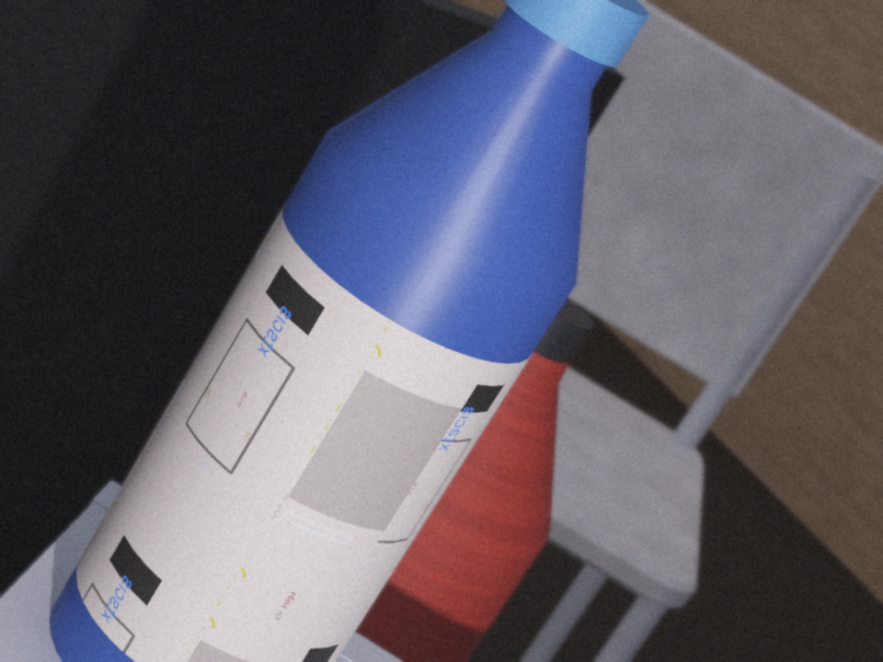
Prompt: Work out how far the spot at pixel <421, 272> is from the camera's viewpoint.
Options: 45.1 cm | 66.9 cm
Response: 45.1 cm

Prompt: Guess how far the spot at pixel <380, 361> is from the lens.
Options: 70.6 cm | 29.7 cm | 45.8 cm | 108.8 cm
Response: 45.8 cm

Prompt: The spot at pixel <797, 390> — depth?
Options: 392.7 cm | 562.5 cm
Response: 392.7 cm

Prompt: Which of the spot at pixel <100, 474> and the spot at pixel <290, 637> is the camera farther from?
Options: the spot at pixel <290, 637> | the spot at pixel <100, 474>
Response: the spot at pixel <100, 474>

